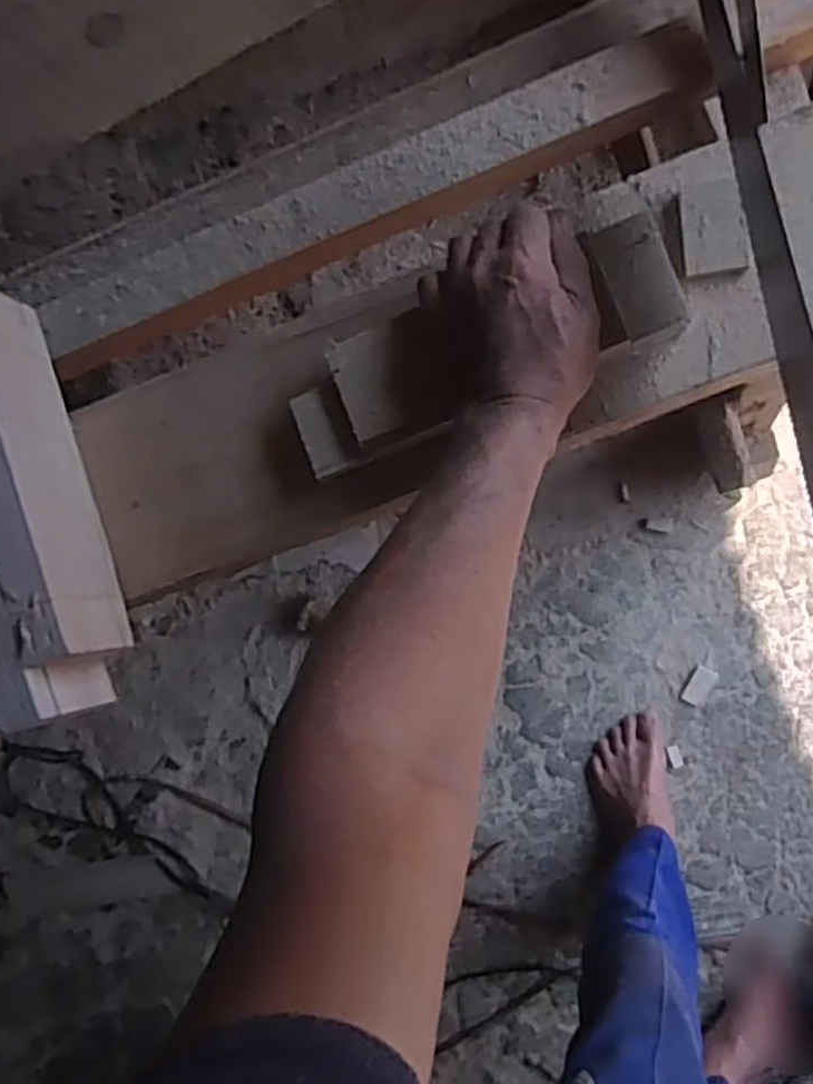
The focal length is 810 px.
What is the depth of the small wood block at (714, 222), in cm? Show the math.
Edge pixels: (703, 182), (719, 276)
True size ≈ 5.8 cm
Size in the image = sqrt((719 - 703)^2 + (276 - 182)^2) = 95 px
Distance = focal length * true size / size in the image = 810 * 5.8 / 95 = 49.5 cm
